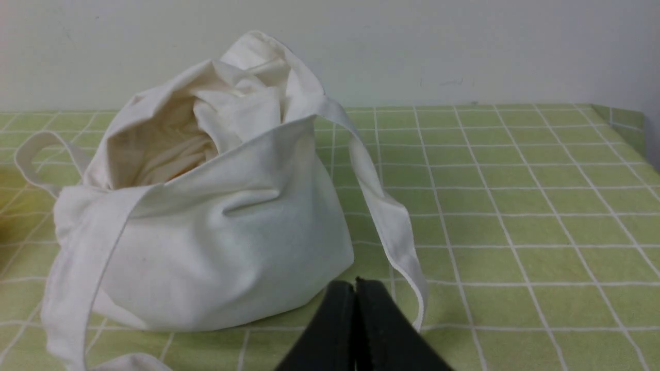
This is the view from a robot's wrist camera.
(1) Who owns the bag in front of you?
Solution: I can't tell from the photo who owns it.
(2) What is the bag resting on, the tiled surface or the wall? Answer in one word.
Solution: Surface
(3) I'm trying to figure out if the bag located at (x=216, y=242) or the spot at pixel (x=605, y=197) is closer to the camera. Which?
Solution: bag located at (x=216, y=242)
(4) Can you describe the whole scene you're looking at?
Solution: A white cloth bag with long straps sits slumped on the left side of a green tiled surface. Behind it is a plain, pale wall, and a dark gripper shows at the bottom of the view. Part of something yellowish is visible at the left edge.
